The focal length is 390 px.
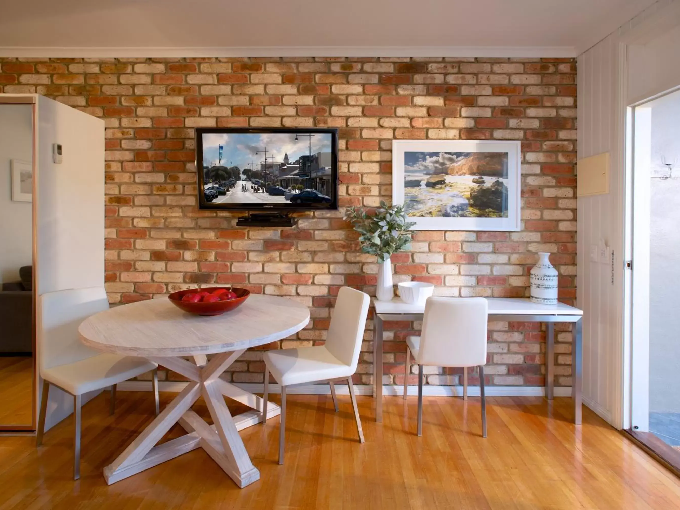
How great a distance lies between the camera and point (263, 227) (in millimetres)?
2923

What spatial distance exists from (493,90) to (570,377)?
2.26 m

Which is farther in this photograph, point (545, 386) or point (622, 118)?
point (545, 386)

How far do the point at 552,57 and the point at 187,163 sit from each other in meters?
2.87

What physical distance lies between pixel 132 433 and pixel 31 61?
2.85 metres

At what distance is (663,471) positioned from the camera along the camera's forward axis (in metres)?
2.09

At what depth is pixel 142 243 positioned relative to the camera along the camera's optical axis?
9.88 ft

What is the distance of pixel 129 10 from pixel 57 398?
250cm

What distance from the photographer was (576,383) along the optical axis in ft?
8.49

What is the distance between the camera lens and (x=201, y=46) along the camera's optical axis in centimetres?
290

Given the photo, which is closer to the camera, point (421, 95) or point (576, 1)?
point (576, 1)

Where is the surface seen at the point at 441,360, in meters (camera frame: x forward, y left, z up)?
(2.40, -0.62, -0.65)

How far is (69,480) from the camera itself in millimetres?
1993

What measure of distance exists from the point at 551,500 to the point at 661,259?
2.15 m

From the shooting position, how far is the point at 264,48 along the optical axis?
291 centimetres

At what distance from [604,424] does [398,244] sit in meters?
1.81

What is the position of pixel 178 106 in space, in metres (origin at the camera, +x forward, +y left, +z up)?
(2.98, 1.24, 1.14)

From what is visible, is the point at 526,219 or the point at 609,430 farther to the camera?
the point at 526,219

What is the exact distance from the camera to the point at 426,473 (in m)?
2.06

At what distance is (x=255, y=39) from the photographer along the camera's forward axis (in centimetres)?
280

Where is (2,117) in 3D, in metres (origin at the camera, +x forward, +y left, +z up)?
(2.35, 2.03, 0.83)
